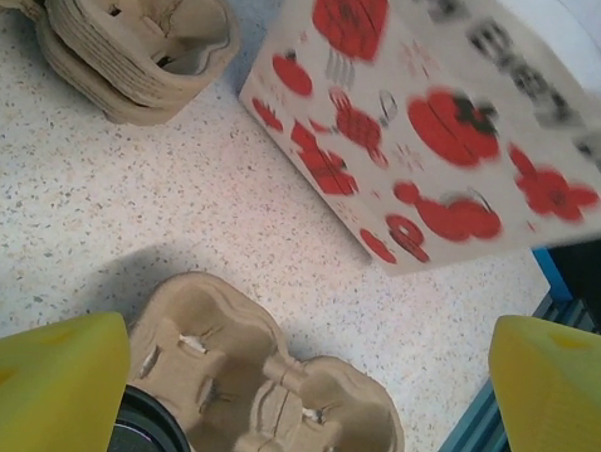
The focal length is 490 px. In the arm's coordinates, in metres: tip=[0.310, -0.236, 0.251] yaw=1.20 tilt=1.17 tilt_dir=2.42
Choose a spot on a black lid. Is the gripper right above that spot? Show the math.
Black lid: pixel (146, 436)
Where the gripper would land: (21, 418)
Offset right in the picture ≈ 0.021 m
Offset up in the picture ≈ -0.011 m
Picture right, in the arm's axes = (cos(yaw), sin(yaw)) = (cos(1.20), sin(1.20)) = (0.362, 0.932)
Picture up, in the arm's axes = (-sin(yaw), cos(yaw)) = (-0.932, 0.362)
Move = offset right × picture right + offset up × picture up = 0.021 × (0.362, 0.932) + (-0.011) × (-0.932, 0.362) = (0.018, 0.016) m
Target = tip + move = (0.310, -0.236) + (0.018, 0.016) = (0.328, -0.220) m
Distance to move = √(0.018² + 0.016²) = 0.024 m
Lined up (within 0.02 m)? 0.024 ≥ 0.02, so no
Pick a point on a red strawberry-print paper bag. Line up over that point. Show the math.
Red strawberry-print paper bag: pixel (431, 118)
Where the gripper would land: (21, 418)
Offset right in the picture ≈ 0.130 m
Offset up in the picture ≈ 0.147 m
Picture right, in the arm's axes = (cos(yaw), sin(yaw)) = (cos(1.20), sin(1.20)) = (0.362, 0.932)
Picture up, in the arm's axes = (-sin(yaw), cos(yaw)) = (-0.932, 0.362)
Move = offset right × picture right + offset up × picture up = 0.130 × (0.362, 0.932) + 0.147 × (-0.932, 0.362) = (-0.090, 0.174) m
Target = tip + move = (0.310, -0.236) + (-0.090, 0.174) = (0.220, -0.062) m
Distance to move = √((-0.090)² + 0.174²) = 0.196 m
Lined up before moving (within 0.02 m)? 0.196 ≥ 0.02, so no
